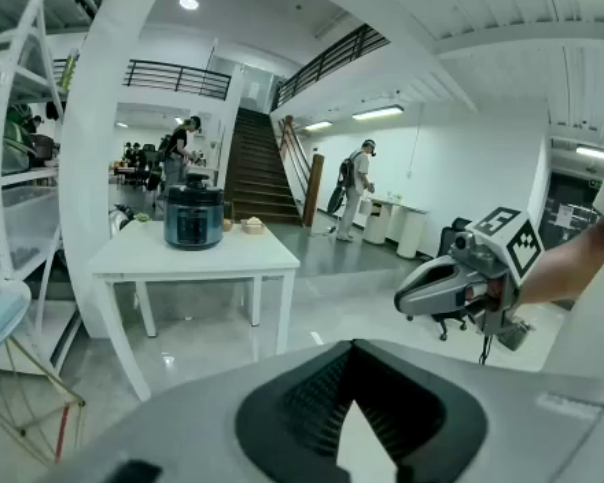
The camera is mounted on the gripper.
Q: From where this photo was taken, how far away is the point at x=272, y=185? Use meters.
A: Roughly 4.200 meters.
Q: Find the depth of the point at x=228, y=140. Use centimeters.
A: Roughly 284.2 centimeters.
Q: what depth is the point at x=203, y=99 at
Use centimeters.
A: Roughly 527.1 centimeters.
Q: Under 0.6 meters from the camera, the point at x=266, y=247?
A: No.
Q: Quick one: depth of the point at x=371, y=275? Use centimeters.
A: Roughly 221.3 centimeters.
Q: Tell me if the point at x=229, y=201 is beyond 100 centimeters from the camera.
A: Yes.
